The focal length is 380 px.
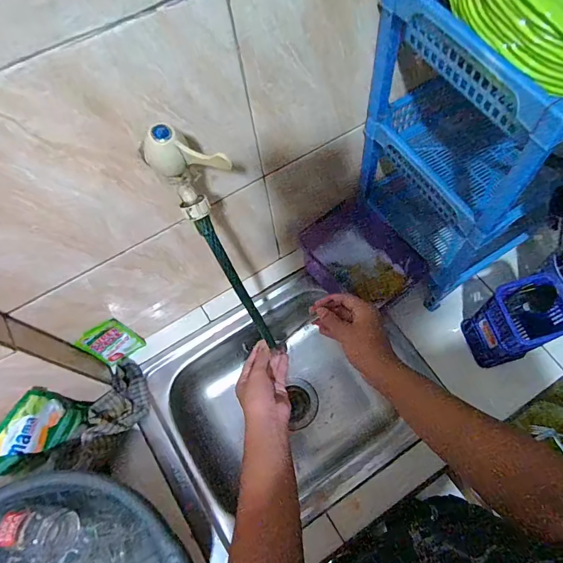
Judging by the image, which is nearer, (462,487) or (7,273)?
(462,487)

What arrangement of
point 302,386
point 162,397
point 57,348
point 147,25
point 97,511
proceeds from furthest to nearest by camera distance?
point 302,386 > point 162,397 > point 57,348 > point 97,511 > point 147,25

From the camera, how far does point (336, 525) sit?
58.8cm

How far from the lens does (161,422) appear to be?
710 mm

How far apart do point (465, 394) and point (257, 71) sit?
0.76 meters

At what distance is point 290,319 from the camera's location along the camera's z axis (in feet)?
2.60

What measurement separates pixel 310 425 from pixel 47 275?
54.4 centimetres

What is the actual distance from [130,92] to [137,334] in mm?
458

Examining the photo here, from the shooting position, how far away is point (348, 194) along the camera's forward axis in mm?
738

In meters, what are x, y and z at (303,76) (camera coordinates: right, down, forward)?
(0.030, -0.249, 0.500)

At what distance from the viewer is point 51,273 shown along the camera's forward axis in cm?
52.3

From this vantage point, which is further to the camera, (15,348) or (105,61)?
(15,348)

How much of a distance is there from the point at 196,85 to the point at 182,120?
0.136 feet

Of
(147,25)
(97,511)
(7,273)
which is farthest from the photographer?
(97,511)

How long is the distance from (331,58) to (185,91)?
189 millimetres

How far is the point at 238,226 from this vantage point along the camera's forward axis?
65.7cm

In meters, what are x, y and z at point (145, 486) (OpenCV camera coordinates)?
(-0.228, 0.351, 0.644)

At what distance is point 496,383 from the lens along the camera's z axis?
0.78 metres

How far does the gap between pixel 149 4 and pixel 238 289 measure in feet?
0.97

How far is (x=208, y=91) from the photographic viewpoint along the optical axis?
451mm

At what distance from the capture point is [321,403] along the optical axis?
2.638ft

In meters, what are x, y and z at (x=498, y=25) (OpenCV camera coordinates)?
(0.215, -0.250, 0.387)

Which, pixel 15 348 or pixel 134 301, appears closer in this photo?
pixel 15 348
